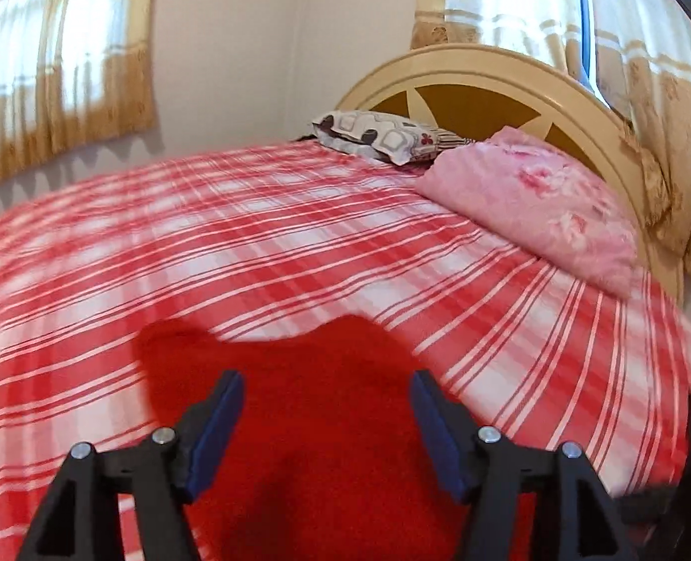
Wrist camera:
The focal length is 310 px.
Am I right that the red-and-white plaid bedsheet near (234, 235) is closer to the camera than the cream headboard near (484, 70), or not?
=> Yes.
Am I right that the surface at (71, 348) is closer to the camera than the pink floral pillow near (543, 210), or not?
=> Yes.
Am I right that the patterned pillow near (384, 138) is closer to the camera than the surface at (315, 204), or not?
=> No.
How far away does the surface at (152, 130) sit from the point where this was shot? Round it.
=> Approximately 1.44 m.
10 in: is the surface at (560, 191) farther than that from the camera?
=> Yes.
